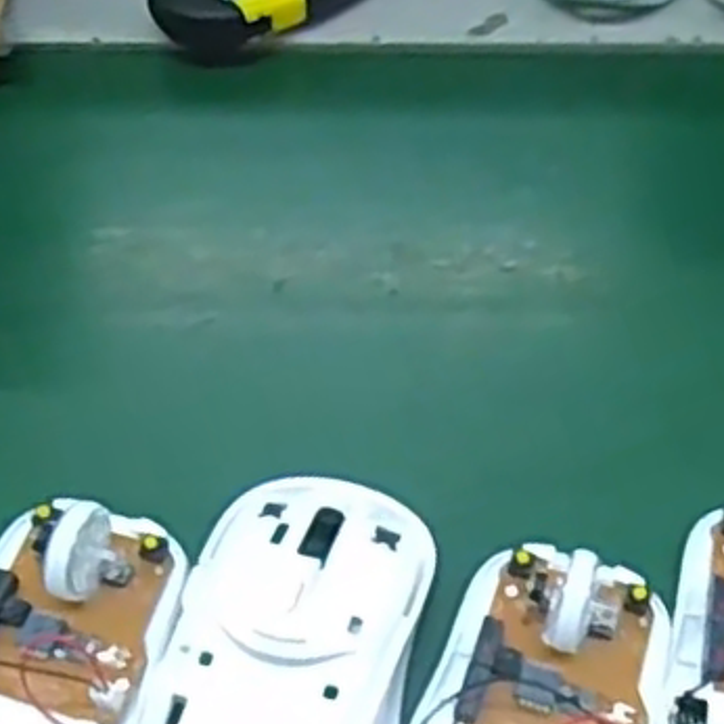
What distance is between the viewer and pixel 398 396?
1.176 feet

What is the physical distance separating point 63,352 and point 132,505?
6.3 centimetres

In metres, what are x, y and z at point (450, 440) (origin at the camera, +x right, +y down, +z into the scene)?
(0.026, 0.023, 0.351)

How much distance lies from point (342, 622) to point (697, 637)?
93 millimetres

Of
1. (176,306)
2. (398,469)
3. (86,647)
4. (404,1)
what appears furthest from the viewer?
(404,1)

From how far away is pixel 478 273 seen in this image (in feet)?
1.265

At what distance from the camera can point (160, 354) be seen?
0.369m

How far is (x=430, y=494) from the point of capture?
0.339 meters

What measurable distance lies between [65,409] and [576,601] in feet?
0.524

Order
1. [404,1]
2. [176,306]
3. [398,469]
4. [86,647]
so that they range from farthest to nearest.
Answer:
[404,1], [176,306], [398,469], [86,647]

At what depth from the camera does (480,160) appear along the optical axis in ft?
1.386

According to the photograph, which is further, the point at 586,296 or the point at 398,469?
the point at 586,296

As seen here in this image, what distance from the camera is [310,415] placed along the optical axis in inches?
13.97

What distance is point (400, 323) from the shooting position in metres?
0.374

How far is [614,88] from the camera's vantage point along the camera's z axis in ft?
1.450

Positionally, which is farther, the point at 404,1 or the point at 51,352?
the point at 404,1

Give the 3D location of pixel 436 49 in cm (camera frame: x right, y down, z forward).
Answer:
(2.7, -11.3, 44.4)

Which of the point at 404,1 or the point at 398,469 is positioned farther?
the point at 404,1

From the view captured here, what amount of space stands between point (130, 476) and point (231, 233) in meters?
0.095

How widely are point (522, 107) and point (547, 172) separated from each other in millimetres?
29

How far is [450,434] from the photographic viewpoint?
0.352 m

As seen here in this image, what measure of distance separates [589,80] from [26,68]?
7.89 inches

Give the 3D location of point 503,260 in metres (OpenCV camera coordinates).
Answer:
(0.045, -0.032, 0.388)
